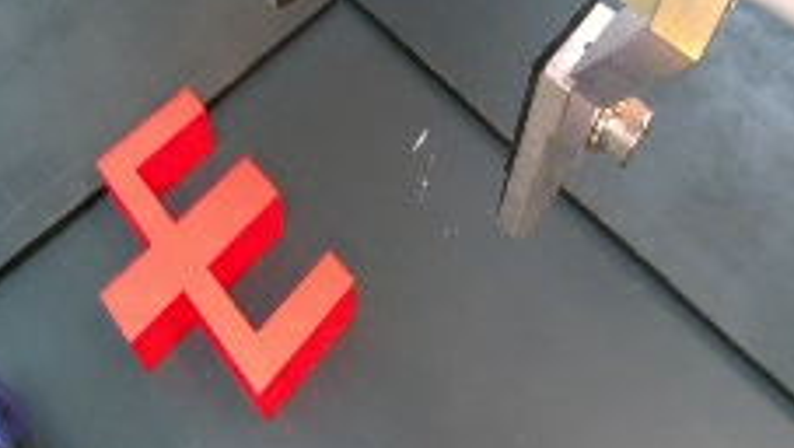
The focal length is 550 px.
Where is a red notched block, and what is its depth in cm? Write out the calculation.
Position in the image: (190, 264)
Endpoints: (107, 158), (299, 380)
Apparent size = sqrt((299 - 107)**2 + (380 - 158)**2) = 294 px
Physical size ~ 15.5 cm
Distance from the camera = focal length * physical size / apparent size = 550 * 15.5 / 294 = 29.0 cm
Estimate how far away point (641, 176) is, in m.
0.328
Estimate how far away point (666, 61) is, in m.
0.101
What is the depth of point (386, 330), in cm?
31.5
